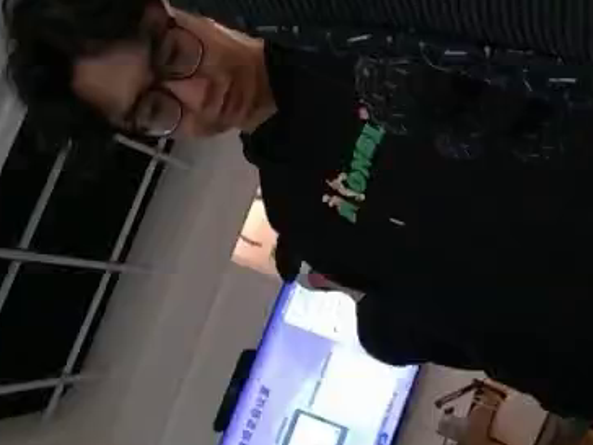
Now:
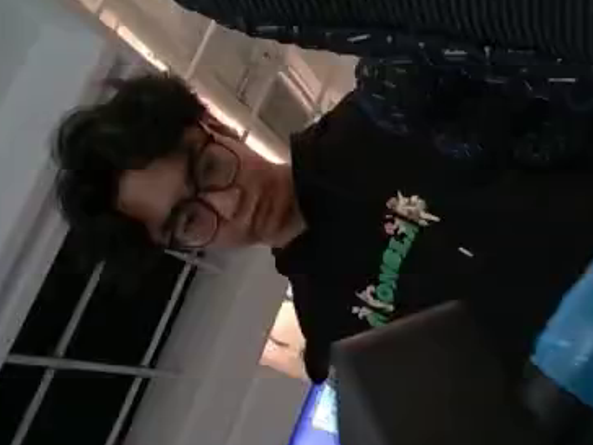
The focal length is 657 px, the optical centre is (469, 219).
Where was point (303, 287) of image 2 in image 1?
[273, 175]
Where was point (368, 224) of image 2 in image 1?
[342, 107]
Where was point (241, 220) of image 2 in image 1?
[209, 112]
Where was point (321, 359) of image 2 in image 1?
[294, 251]
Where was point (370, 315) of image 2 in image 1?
[340, 204]
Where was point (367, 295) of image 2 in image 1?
[338, 184]
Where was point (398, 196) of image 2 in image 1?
hidden
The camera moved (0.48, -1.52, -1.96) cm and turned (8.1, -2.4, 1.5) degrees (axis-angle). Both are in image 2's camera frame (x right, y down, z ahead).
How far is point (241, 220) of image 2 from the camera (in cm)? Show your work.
Same point in image 1: (209, 112)
Lens distortion: small
Corrected for the turn = (209, 112) rotated by (-8.1, 2.4, -1.5) degrees = (242, 213)
Shift in y = 213 − 220 = -7 px, too small to triangulate
Depth by eye ≈ 69.0 cm
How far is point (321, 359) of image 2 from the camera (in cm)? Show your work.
Same point in image 1: (294, 251)
Lens distortion: small
Corrected for the turn = (294, 251) rotated by (-8.1, 2.4, -1.5) degrees = (323, 349)
Shift in y = 349 − 359 = -10 px
Pixels from centre = 349 − 219 = 130 px
Depth = (focal length × move down − pixels from centre × move ahead) / shift = (657 × (-1.52) − 130 × (-1.96)) / (-10) = (-998.64 − (-254.8)) / (-10) = -743.84 / (-10) = 74.4 cm
